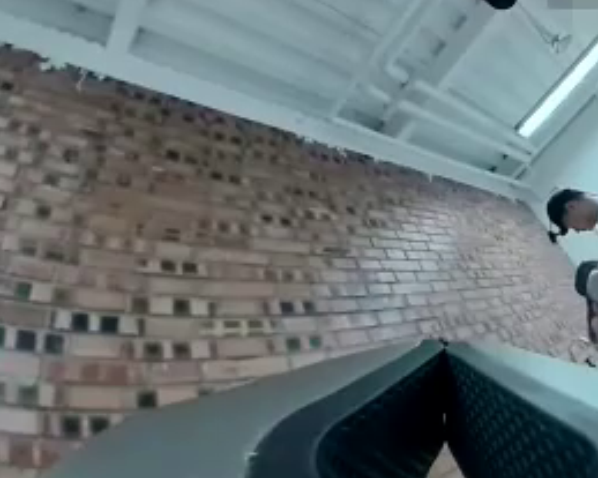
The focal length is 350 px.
The camera sees the point at column 181, row 172 at a depth of 128.1 cm.
The estimated depth of the point at column 151, row 167 from the camera is 123.2 cm.
Straight-line distance, the point at column 469, row 379 to the point at column 386, row 363: 2.3 cm.
The point at column 324, row 257 is at a depth of 134.8 cm.
The direct distance between the point at column 107, row 280 and the point at column 181, row 172 works out to 49.0 cm.
In this photo, of the point at column 326, row 349 and the point at column 469, row 379, the one closer to the camera is the point at column 469, row 379.
The range from the camera to the point at column 386, row 363 is 9.6 cm.
